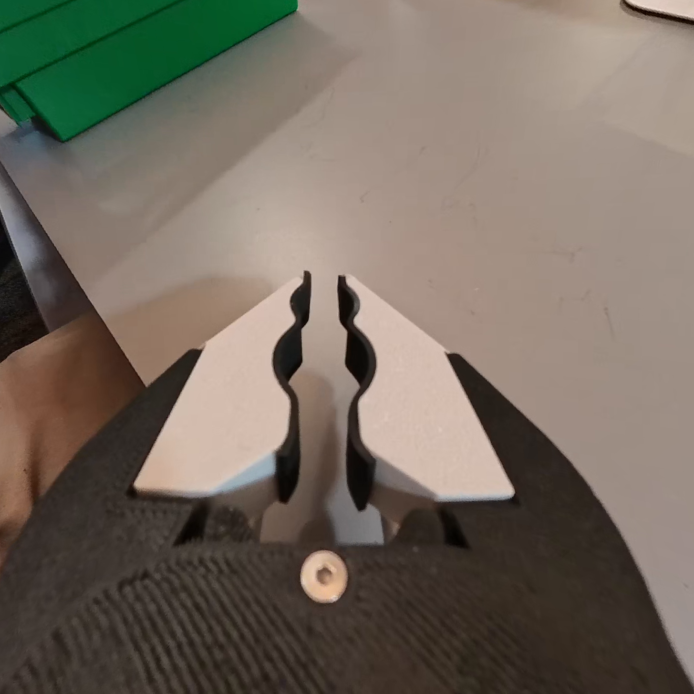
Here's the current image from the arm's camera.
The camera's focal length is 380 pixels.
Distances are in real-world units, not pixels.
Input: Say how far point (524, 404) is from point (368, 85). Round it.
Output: roughly 10 inches
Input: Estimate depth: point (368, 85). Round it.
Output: roughly 11 inches
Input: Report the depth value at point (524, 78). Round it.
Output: roughly 11 inches
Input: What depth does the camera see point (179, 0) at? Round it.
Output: roughly 11 inches
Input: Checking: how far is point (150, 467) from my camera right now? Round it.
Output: roughly 3 inches
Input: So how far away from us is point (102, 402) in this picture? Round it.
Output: roughly 12 inches
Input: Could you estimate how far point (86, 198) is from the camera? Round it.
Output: roughly 10 inches
